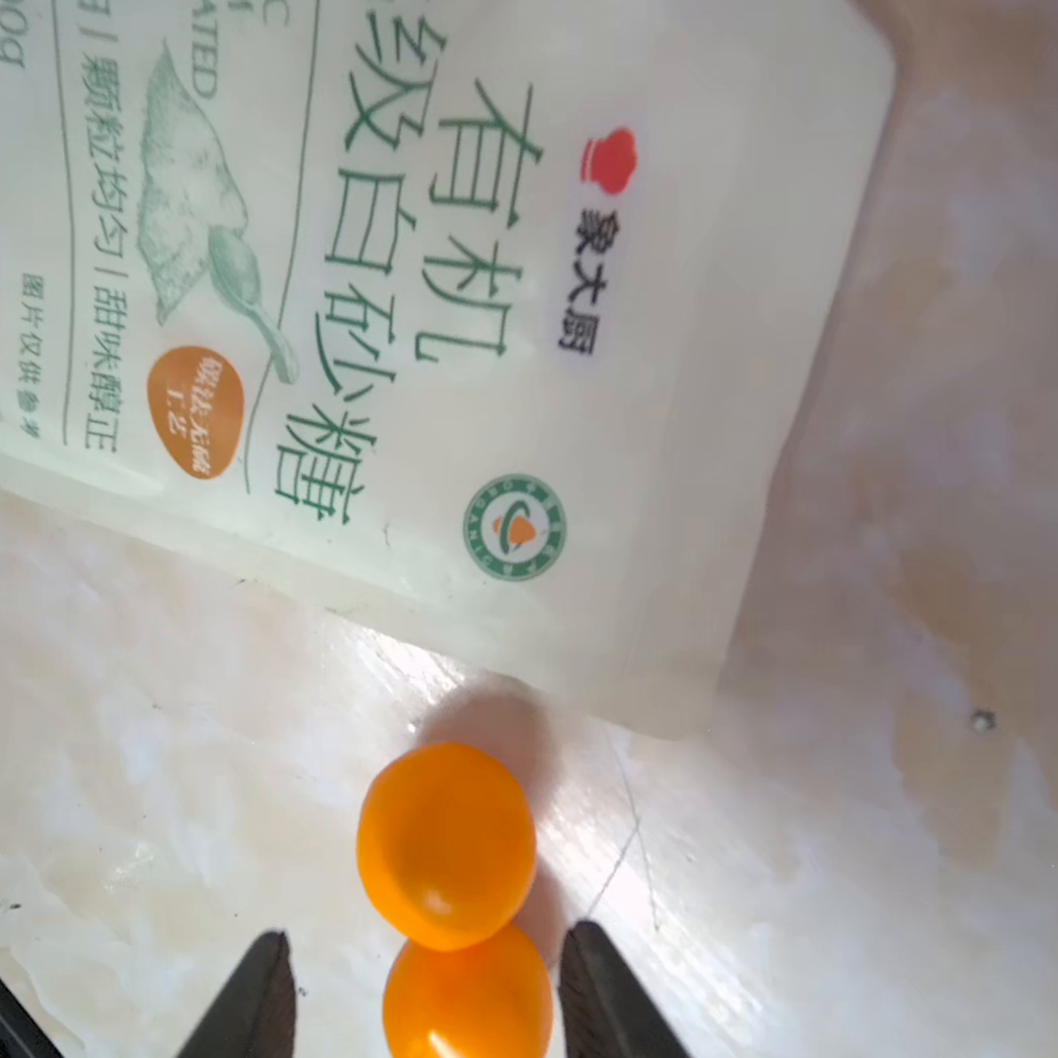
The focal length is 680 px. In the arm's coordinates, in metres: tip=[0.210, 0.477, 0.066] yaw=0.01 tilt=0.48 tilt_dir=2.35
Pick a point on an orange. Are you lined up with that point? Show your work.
Orange: at (443, 818)
Where the gripper would land: (462, 884)
Error right in the image ~ -0.004 m
Error up in the image ~ 0.009 m
Image right, in the arm's axes = (cos(yaw), sin(yaw)) = (cos(0.01), sin(0.01)) = (1.000, 0.010)
Image up, in the arm's axes = (-sin(yaw), cos(yaw)) = (-0.010, 1.000)
Move = error right * image right + error up * image up = -0.004 * (1.000, 0.010) + 0.009 * (-0.010, 1.000) = (-0.004, 0.009) m
New position = tip + move = (0.210, 0.477) + (-0.004, 0.009) = (0.206, 0.486) m
Length of the move = sqrt((-0.004)**2 + 0.009**2) = 0.010 m
Lined up (within 0.02 m)? 0.010 < 0.02, so yes
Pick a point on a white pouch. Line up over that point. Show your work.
White pouch: at (362, 296)
Where the gripper would land: (462, 884)
Error right in the image ~ -0.024 m
Error up in the image ~ 0.094 m
Image right, in the arm's axes = (cos(yaw), sin(yaw)) = (cos(0.01), sin(0.01)) = (1.000, 0.010)
Image up, in the arm's axes = (-sin(yaw), cos(yaw)) = (-0.010, 1.000)
Move = error right * image right + error up * image up = -0.024 * (1.000, 0.010) + 0.094 * (-0.010, 1.000) = (-0.025, 0.094) m
New position = tip + move = (0.210, 0.477) + (-0.025, 0.094) = (0.185, 0.571) m
Length of the move = sqrt((-0.025)**2 + 0.094**2) = 0.097 m
Lined up before the move (within 0.02 m)? 0.097 >= 0.02, so no
